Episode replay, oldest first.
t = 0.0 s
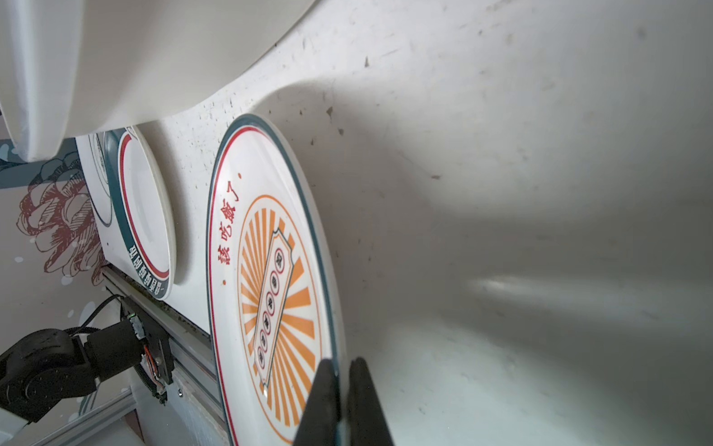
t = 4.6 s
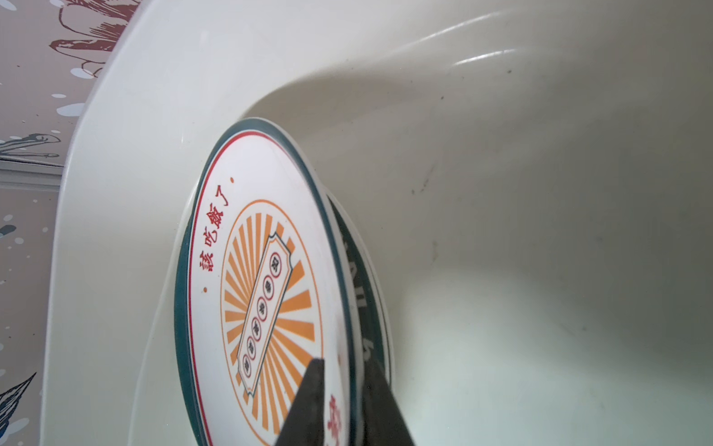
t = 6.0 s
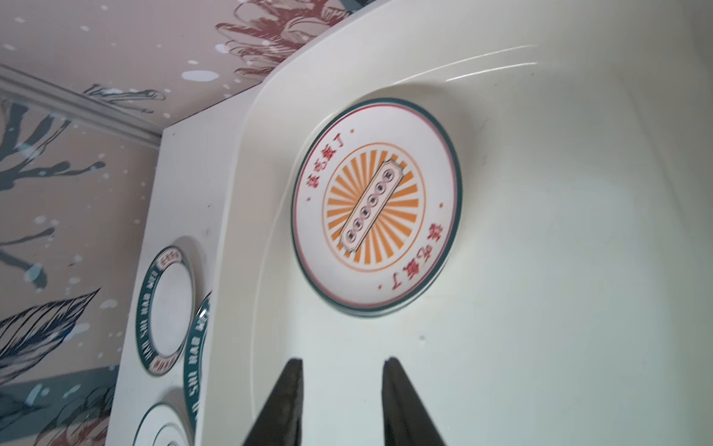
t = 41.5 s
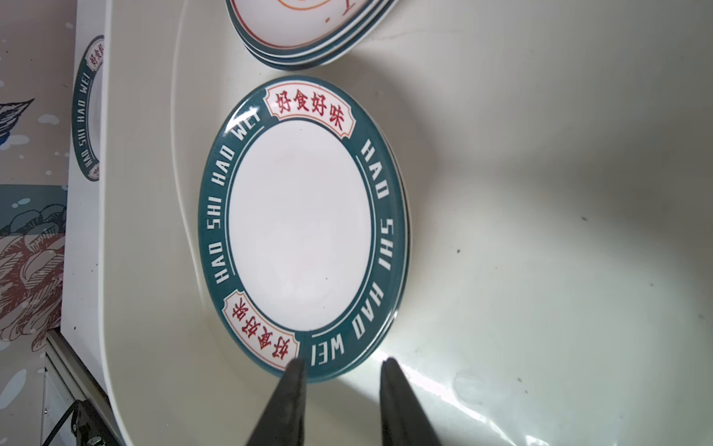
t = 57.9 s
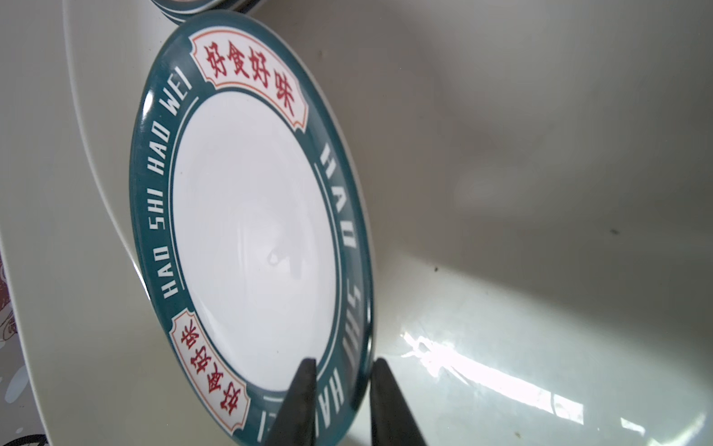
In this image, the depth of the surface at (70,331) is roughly 0.192 m.
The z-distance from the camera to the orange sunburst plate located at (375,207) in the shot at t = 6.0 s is 0.278 m.
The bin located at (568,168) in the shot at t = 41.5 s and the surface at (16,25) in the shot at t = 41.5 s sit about 0.783 m from each other.
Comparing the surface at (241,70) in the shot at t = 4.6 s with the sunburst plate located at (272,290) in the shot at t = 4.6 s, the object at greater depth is the sunburst plate located at (272,290) in the shot at t = 4.6 s.
